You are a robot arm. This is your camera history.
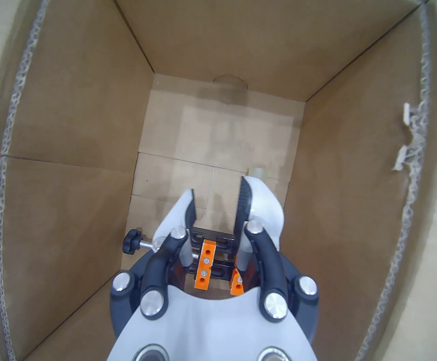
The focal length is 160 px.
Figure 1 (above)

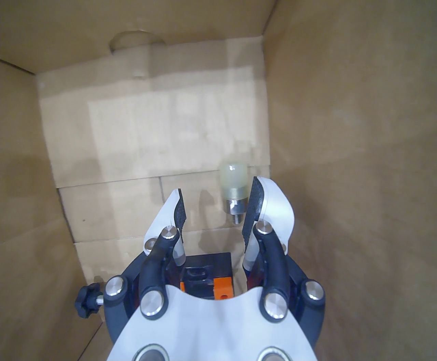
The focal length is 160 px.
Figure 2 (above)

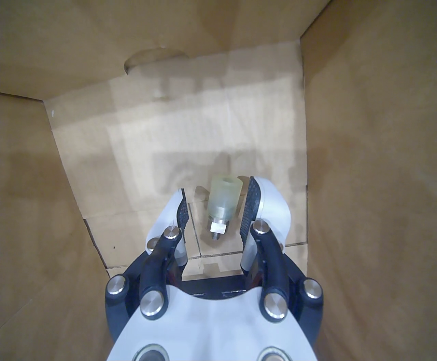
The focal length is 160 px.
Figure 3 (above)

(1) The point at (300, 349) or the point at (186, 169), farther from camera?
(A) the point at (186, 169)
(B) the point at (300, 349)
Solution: (A) the point at (186, 169)
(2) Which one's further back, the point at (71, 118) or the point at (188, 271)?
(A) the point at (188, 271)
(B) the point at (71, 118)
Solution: (A) the point at (188, 271)
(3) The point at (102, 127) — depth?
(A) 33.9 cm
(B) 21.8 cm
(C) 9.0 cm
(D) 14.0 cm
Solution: (D) 14.0 cm
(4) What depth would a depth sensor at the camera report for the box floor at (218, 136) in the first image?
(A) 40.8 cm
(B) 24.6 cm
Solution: (B) 24.6 cm
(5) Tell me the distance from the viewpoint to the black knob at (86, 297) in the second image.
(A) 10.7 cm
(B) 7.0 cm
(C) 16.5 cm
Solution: (C) 16.5 cm
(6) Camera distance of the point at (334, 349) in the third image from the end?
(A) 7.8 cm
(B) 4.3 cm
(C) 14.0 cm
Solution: (C) 14.0 cm
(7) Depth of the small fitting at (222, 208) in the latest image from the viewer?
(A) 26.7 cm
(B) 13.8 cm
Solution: (B) 13.8 cm
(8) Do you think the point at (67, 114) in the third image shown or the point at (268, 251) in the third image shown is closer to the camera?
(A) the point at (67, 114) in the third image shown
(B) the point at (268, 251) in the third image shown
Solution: (B) the point at (268, 251) in the third image shown
